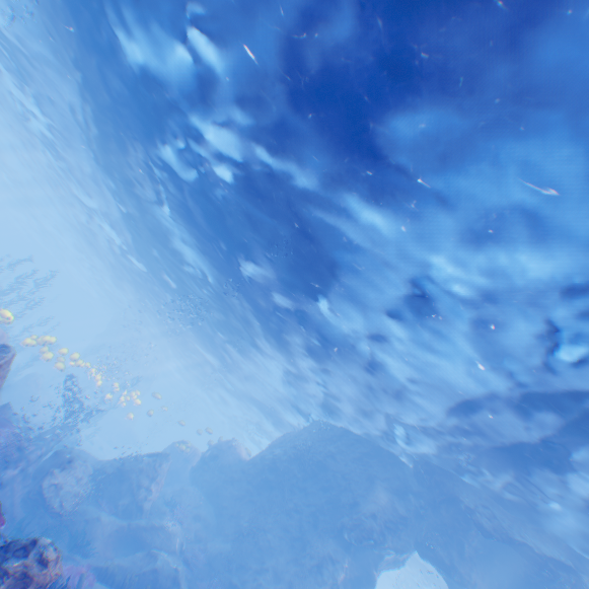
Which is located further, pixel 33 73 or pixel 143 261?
pixel 143 261

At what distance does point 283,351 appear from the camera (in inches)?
736

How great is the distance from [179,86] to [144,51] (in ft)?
5.36

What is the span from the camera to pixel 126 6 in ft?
31.8

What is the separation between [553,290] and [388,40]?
6003 millimetres

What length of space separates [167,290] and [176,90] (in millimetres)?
18395

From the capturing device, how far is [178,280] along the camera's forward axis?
2300 centimetres

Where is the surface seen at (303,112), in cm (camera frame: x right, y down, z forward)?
(23, -454, 803)

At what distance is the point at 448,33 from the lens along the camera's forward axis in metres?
5.33

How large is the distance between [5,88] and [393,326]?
28.6 metres

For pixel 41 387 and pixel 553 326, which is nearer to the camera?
pixel 553 326

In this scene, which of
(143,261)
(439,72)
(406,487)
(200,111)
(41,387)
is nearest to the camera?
(439,72)

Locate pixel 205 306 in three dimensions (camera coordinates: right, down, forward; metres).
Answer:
(-6.27, 0.85, 22.87)

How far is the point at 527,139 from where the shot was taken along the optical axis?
5.53m

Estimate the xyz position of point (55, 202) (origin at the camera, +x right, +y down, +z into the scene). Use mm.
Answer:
(-24465, -9442, 33313)

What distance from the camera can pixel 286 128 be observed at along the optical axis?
868 centimetres

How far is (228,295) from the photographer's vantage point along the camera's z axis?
18.8 m

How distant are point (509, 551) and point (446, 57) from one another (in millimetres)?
18466

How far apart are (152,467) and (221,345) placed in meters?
10.4

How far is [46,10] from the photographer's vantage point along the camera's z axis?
1259 cm

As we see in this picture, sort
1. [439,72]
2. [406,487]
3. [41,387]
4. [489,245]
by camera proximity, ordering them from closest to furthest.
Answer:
[439,72]
[489,245]
[406,487]
[41,387]

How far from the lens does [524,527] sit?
12.9 m

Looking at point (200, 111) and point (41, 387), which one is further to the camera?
point (41, 387)
